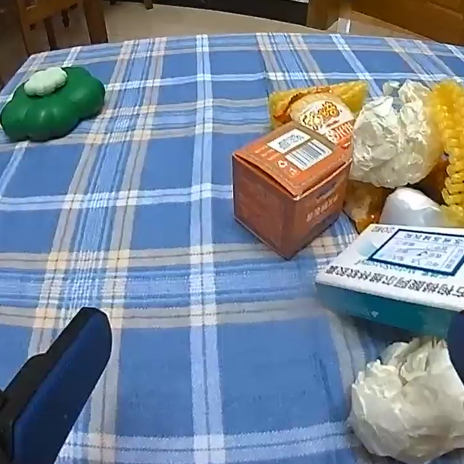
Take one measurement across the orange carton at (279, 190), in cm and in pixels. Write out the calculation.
True span ≈ 6.3 cm
Opposite edges: (249, 229), (322, 136)
Span in pixels = sqrt((322 - 249)^2 + (229 - 136)^2) = 118 px
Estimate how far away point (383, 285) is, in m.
0.154
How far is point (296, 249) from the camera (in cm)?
21.1
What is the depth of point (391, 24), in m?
2.027
